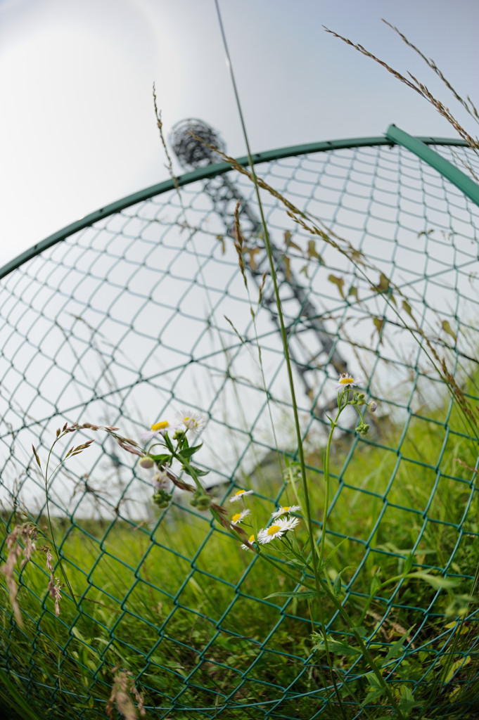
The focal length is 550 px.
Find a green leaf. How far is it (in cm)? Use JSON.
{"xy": [295, 595], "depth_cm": 38.2}
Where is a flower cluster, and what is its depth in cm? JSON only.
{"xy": [173, 453], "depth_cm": 33.9}
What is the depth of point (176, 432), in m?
0.344
